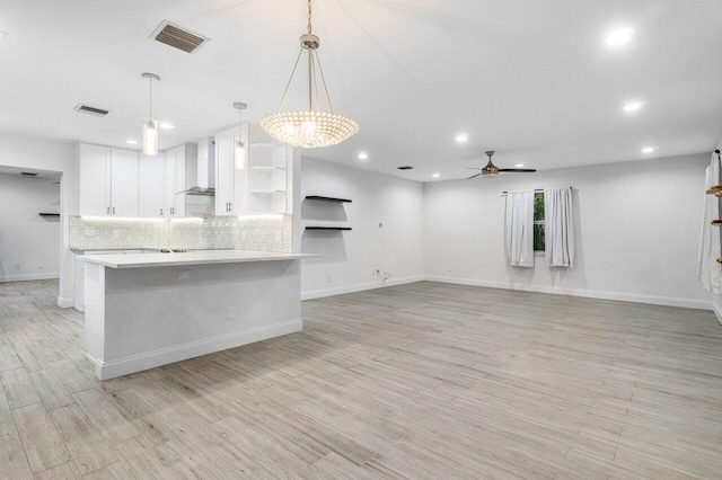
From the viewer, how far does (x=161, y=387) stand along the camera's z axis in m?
2.86

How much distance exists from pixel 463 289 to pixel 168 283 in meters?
6.35

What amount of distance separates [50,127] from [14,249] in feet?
19.5

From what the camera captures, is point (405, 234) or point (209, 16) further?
point (405, 234)

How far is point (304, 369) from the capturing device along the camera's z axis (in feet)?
10.7

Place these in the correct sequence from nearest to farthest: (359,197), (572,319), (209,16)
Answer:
(209,16) → (572,319) → (359,197)

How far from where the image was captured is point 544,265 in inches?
306

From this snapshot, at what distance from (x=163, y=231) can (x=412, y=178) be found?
5670 mm

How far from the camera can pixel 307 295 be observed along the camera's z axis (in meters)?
6.71

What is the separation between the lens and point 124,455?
196 cm

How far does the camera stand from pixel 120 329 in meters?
3.09

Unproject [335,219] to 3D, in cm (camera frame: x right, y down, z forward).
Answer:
(-52, -43, 740)

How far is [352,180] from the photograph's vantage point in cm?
774

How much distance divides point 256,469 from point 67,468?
3.18 feet

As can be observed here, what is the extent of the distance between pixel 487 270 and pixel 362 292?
3139 mm

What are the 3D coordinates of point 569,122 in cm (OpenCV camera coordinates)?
(258, -146, 448)

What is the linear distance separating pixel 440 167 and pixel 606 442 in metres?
6.01

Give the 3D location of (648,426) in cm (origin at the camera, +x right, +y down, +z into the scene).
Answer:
(185, 120, 232)

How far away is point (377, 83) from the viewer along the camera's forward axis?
3.39 metres

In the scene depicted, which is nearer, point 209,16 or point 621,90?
point 209,16

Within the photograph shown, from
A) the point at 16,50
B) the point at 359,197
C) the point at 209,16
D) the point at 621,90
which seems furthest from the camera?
the point at 359,197

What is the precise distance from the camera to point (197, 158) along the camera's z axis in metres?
5.78

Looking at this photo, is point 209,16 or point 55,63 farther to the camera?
point 55,63
